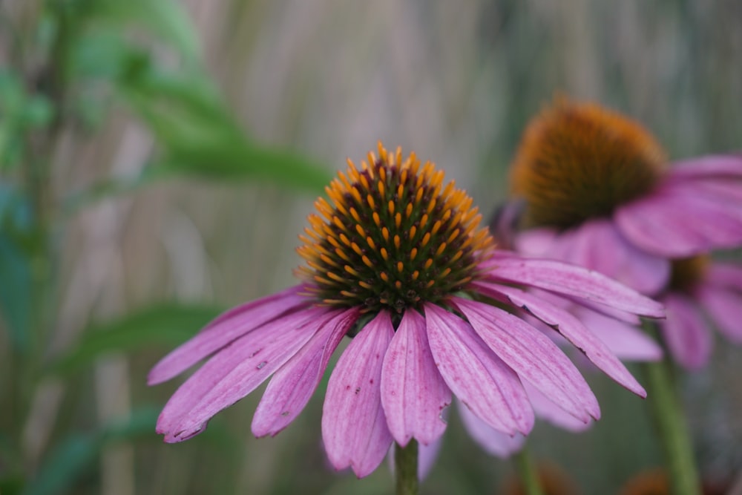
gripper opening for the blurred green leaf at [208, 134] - 21 millimeters
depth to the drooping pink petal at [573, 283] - 191 millimeters
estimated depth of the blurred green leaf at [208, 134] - 284 millimeters
